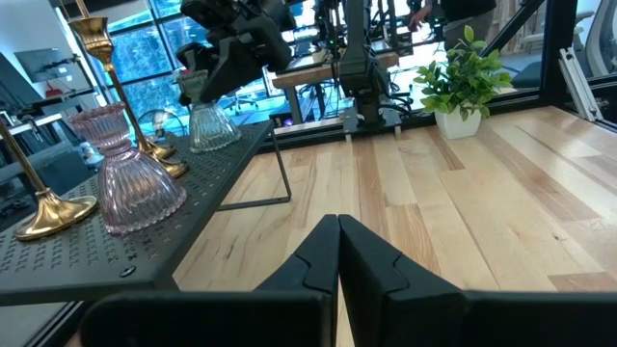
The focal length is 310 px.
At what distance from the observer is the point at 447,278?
0.315 m

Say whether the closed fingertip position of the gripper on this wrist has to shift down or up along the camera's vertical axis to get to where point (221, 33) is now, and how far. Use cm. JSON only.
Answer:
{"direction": "up", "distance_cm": 19.9}

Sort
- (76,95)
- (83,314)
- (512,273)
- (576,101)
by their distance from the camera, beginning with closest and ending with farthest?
(512,273) → (83,314) → (576,101) → (76,95)

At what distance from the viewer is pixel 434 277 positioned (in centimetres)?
6.4

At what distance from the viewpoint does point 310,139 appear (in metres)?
0.743

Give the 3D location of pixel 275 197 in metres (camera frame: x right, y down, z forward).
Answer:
(-0.062, 0.036, 0.553)

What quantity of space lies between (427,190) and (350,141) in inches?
11.13

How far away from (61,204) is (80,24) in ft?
0.541

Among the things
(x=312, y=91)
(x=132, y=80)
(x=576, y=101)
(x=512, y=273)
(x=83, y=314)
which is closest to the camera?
(x=512, y=273)

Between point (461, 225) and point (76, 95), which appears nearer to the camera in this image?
point (461, 225)

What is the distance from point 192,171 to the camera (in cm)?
35.1

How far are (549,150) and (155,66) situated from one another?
505.6cm

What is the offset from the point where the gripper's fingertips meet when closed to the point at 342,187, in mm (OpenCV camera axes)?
(44, -1, 421)

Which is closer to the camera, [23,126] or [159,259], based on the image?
[159,259]

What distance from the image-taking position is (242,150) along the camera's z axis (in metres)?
0.374

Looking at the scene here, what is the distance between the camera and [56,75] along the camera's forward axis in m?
3.692

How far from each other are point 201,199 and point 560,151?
1.735 ft

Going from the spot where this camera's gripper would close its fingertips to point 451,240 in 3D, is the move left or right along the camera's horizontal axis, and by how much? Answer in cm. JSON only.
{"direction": "right", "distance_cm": 15.3}

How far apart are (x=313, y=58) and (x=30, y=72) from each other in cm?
351.5

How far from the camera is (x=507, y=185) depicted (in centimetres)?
43.2

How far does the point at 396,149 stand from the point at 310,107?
7.862 feet

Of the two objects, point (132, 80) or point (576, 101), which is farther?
point (132, 80)

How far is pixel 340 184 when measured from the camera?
0.543m

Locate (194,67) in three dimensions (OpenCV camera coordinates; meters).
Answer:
(-0.151, -0.142, 0.404)

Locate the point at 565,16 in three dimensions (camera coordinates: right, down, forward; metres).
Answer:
(0.476, -0.299, 0.576)

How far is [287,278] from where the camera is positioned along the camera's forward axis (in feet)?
0.207

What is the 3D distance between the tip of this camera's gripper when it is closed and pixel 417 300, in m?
0.062
